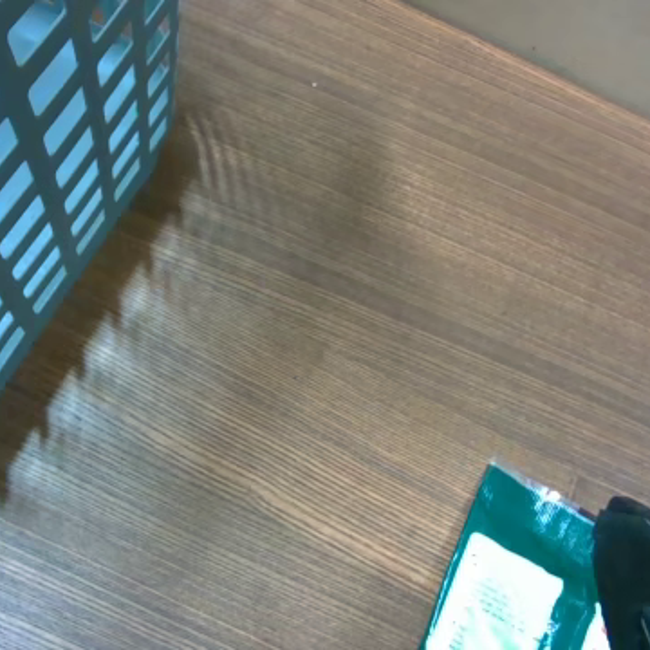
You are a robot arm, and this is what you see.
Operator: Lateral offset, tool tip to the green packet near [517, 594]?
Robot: Right by 4.5 inches
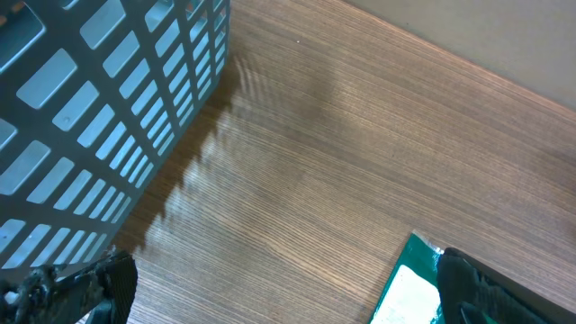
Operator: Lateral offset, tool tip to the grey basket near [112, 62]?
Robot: Left by 3.7 inches
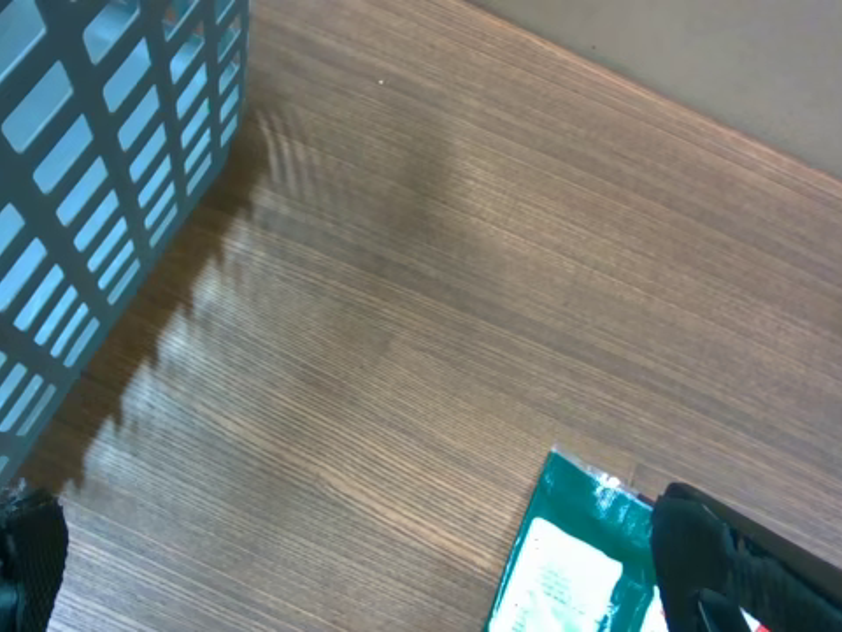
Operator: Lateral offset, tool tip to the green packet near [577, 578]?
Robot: Right by 4.5 inches
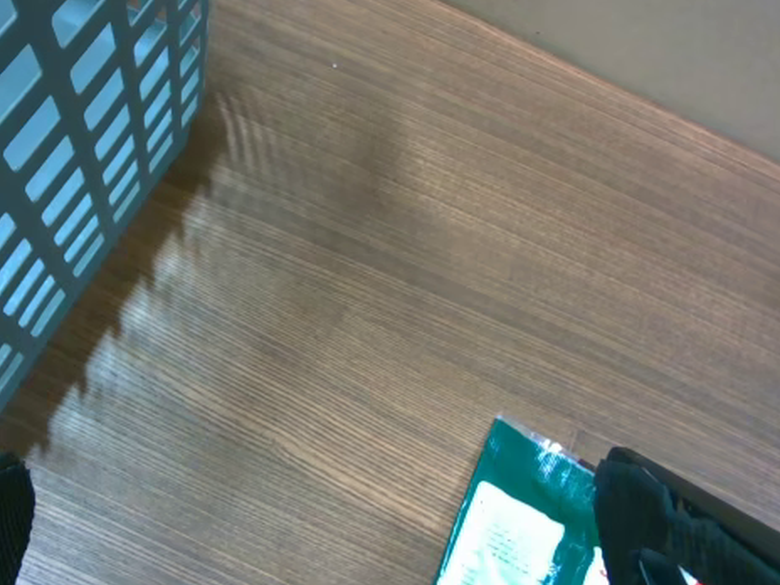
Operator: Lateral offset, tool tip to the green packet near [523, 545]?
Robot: Right by 4.5 inches
